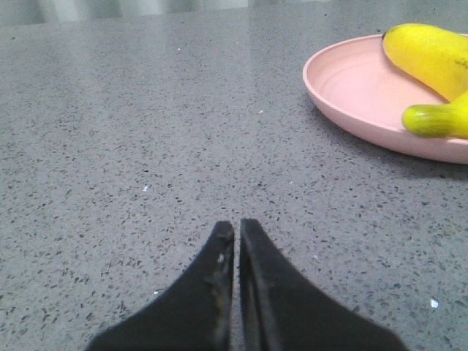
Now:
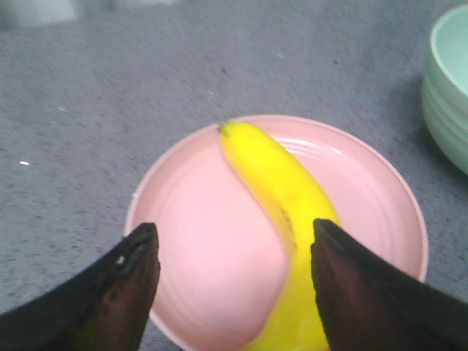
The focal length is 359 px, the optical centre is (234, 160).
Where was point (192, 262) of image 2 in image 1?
[353, 112]
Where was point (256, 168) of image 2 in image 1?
[426, 44]
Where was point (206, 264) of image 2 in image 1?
[366, 115]
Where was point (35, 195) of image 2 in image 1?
[219, 77]
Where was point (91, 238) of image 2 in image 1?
[262, 97]
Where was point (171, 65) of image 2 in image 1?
[333, 29]
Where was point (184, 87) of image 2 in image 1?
[345, 38]
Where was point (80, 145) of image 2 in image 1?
[255, 59]
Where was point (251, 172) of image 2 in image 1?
[419, 49]
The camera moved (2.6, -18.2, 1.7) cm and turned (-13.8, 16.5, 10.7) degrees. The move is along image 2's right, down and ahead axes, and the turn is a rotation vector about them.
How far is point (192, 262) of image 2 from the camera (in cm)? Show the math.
In image 1: (353, 112)
Lens distortion: small
With the camera's turn undone = (353, 112) rotated by (13.8, -16.5, -10.7) degrees = (231, 11)
Disparity in y = 11 − 262 = -251 px
Pixels from centre = 11 − 160 = -149 px
Depth = (focal length × move down − pixels from centre × move ahead) / disparity = (359 × (-18.2) − (-149) × 1.7) / (-251) = (-6533.8 − (-253.3)) / (-251) = -6280.5 / (-251) = 25.0 cm
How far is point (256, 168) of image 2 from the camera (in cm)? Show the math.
In image 1: (426, 44)
Lens distortion: small
With the camera's turn undone = (426, 44) rotated by (13.8, -16.5, -10.7) degrees = (290, -70)
Disparity in y = -70 − 168 = -238 px
Pixels from centre = -70 − 160 = -230 px
Depth = (focal length × move down − pixels from centre × move ahead) / disparity = (359 × (-18.2) − (-230) × 1.7) / (-238) = (-6533.8 − (-391)) / (-238) = -6142.8 / (-238) = 25.8 cm
